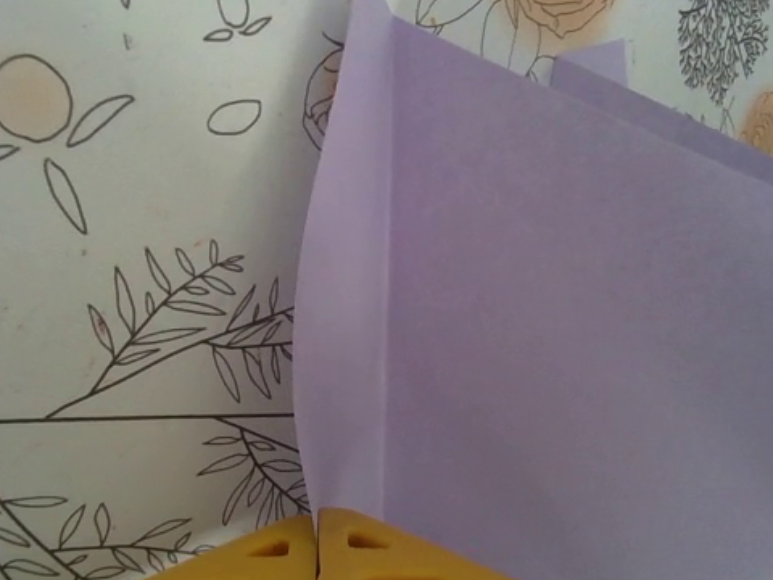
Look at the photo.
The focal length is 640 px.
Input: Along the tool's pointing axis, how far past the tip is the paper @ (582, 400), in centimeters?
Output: It's 1.9 centimeters.
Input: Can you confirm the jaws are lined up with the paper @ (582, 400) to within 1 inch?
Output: No
